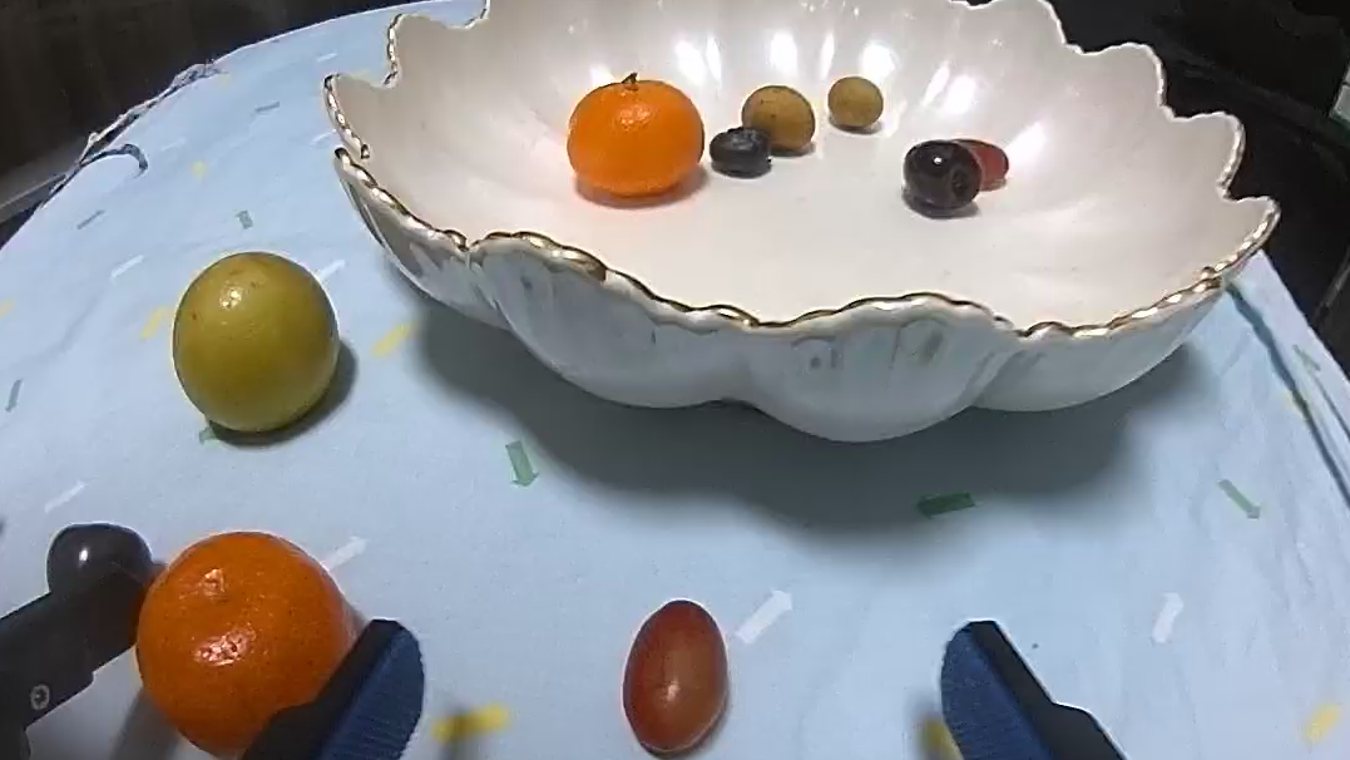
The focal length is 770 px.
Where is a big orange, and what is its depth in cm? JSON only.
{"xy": [240, 636], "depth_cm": 11.4}
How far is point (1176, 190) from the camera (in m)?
0.205
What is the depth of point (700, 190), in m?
0.266
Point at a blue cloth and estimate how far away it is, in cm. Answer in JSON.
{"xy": [1108, 527], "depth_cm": 17.1}
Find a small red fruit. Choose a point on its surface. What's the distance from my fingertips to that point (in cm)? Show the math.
Where the fingertips would meet: pixel (686, 623), depth ≈ 12.9 cm
Small red fruit: pixel (677, 676), depth ≈ 13.3 cm
Forward = object depth - fingertip depth = 13.3 - 12.9 = 0.4 cm
Right of the fingertips ≈ -0.1 cm
Down from the fingertips ≈ 1.1 cm
Distance = √(forward² + right² + down²) = √(0.4² + (-0.1)² + 1.1²) = 1.2 cm
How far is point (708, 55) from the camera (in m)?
0.316
